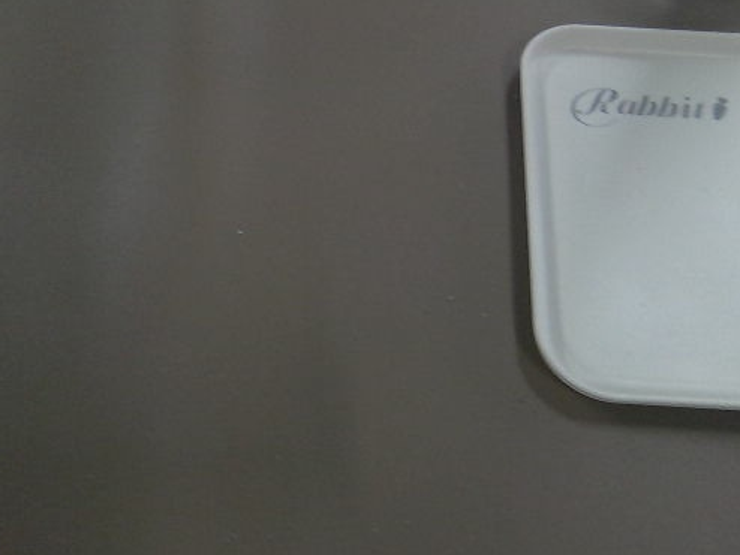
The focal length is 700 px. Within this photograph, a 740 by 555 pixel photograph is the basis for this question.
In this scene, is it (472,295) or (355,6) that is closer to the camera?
(472,295)

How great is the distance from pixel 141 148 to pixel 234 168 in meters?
0.05

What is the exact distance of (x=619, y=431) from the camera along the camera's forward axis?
30.4 centimetres

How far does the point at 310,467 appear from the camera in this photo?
0.30 metres

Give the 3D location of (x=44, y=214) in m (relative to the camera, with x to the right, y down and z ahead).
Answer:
(-0.166, -0.032, 0.359)

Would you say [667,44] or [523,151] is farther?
[667,44]

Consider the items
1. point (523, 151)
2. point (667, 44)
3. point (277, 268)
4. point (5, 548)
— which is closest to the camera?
point (5, 548)

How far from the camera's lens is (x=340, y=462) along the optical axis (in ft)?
0.98

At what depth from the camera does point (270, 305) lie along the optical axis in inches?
13.16

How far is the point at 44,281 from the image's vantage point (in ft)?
1.12

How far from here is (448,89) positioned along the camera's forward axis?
15.54 inches

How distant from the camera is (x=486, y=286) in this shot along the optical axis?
0.34 meters

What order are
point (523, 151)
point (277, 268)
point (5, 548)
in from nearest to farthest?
point (5, 548)
point (277, 268)
point (523, 151)

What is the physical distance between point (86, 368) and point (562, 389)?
0.22m

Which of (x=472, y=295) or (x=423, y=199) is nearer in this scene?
(x=472, y=295)

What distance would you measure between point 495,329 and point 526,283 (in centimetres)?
3.0

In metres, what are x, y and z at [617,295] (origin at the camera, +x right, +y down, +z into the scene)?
(0.120, 0.009, 0.334)

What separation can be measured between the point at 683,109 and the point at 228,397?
0.29 meters

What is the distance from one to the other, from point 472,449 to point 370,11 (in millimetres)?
270

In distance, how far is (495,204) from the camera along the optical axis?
0.36 meters

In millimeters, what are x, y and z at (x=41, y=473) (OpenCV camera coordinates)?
(-140, 84, 299)

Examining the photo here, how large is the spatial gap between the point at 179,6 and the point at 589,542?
1.217ft

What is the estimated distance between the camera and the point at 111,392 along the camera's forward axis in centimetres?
31.5
